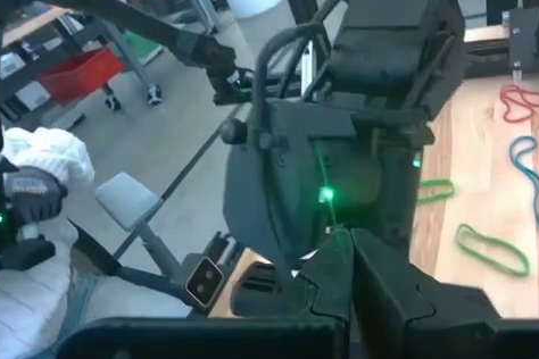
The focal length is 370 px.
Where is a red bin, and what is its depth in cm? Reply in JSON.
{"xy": [80, 75], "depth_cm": 288.0}
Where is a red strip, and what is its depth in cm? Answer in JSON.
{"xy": [512, 90], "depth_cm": 52.6}
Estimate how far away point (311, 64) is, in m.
0.64
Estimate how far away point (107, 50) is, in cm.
302.3
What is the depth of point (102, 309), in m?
0.76
